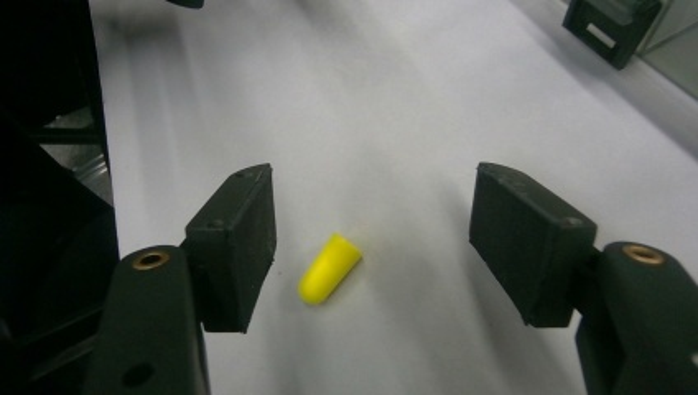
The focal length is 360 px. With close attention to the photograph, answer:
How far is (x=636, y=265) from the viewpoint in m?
0.061

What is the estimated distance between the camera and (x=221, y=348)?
12.7cm

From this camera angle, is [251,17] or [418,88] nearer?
[418,88]

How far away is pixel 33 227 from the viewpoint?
21.2 centimetres

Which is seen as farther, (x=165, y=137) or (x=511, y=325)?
(x=165, y=137)

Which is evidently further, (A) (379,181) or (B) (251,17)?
(B) (251,17)

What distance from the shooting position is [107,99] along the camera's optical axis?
20.9 centimetres

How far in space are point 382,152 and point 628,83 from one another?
0.087 m

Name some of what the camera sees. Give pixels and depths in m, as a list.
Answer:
- yellow earplug [330,269]: 0.115 m

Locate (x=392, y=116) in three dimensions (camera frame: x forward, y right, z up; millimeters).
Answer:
(145, 18, 33)

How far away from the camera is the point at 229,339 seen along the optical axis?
0.420 ft

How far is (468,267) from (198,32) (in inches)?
7.83

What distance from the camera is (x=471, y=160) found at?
12.7cm

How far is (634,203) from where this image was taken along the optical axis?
0.106 meters

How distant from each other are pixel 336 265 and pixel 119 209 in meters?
0.121

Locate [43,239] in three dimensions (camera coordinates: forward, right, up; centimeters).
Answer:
(20.9, -18.0, -2.5)

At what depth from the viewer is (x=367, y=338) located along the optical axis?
0.374 feet
